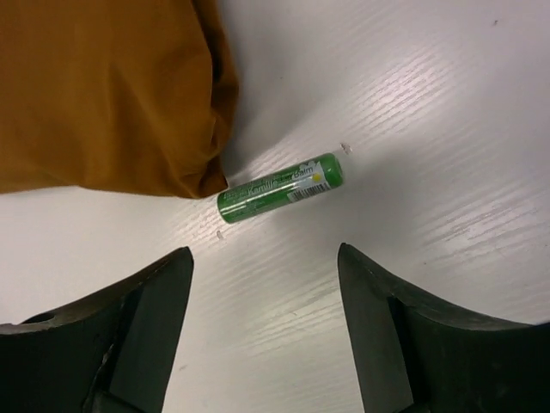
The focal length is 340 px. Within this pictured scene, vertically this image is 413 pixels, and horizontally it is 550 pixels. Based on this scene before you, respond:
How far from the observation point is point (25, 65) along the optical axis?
0.584 ft

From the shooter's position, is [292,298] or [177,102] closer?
[177,102]

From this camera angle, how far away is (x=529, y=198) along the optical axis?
0.156 m

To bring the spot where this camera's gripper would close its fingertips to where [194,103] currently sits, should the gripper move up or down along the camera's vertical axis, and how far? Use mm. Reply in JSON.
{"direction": "up", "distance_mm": 61}

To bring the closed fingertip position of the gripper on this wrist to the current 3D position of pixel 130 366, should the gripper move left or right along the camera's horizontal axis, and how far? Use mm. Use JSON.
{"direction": "left", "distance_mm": 33}

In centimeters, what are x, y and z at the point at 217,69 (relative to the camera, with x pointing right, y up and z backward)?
(-2.8, 6.6, -15.9)

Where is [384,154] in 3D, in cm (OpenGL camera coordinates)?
(5.5, 2.8, -17.2)

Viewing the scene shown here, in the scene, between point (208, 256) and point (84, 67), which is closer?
point (84, 67)

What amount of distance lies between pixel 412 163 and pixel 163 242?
0.518 ft

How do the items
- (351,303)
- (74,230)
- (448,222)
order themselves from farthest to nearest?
(74,230)
(448,222)
(351,303)

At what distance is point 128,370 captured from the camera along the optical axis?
0.087 metres

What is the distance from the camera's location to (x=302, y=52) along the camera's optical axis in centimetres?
17.7

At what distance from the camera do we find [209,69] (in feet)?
0.457

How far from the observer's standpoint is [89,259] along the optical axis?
0.245 metres

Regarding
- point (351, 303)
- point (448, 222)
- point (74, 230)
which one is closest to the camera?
point (351, 303)

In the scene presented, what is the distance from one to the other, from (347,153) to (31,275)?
262mm

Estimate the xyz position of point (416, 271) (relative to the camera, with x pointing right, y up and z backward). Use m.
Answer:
(0.073, -0.033, -0.176)

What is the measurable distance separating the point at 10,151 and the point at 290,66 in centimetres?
16.8

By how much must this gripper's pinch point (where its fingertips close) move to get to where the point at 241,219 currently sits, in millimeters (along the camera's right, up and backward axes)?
(-15, 13, -43)

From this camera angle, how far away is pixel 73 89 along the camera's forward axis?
0.165m

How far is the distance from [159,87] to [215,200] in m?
0.085

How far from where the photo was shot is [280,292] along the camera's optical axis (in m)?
0.203

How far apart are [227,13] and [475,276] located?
0.191 m

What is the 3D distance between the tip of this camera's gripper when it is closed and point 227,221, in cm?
5.1

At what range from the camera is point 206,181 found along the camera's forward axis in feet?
0.578

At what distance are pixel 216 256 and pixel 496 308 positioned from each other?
0.507 ft

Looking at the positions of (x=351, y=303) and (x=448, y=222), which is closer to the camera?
(x=351, y=303)
